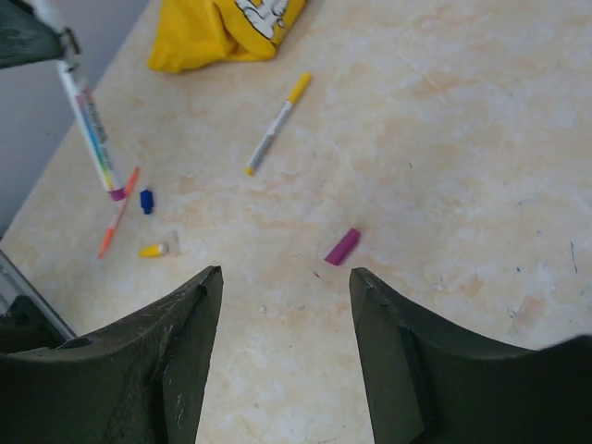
does the gripper need to shift left to line up with the yellow cap at pixel (305, 79)
No
the depth at the yellow cap at pixel (305, 79)? [metres] Number only.
0.432
What lateral offset separates the blue cap at pixel (146, 199) from the gripper's fingertips? [metres]
left: 0.193
Give the lateral move that would center the gripper on the pen at pixel (276, 125). [metres]
left: 0.019
Tell me the distance between the camera and the pen at pixel (276, 125). [metres] Number only.
0.427
What is the depth gap between the gripper fingertips and the blue cap at pixel (146, 199), along the approach direction only? [metres] Number only.
0.254
